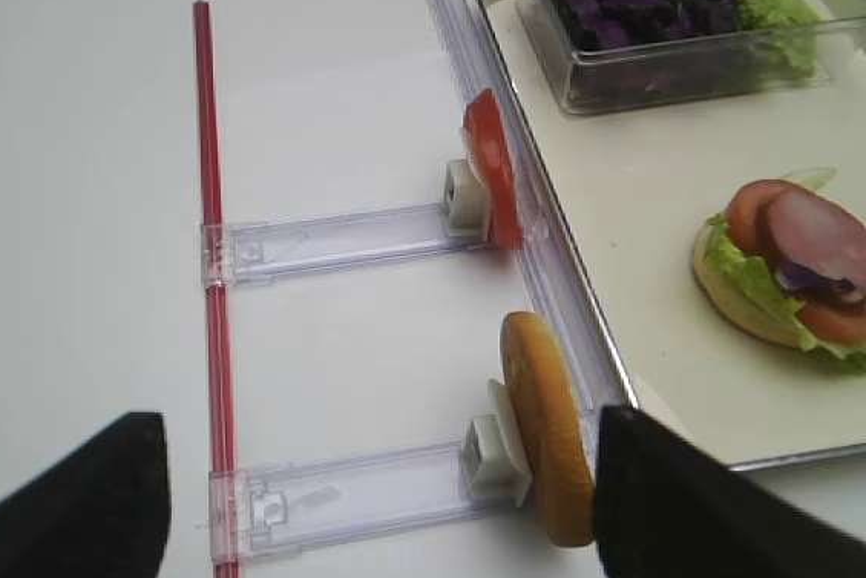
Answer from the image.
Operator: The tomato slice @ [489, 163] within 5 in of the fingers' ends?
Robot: no
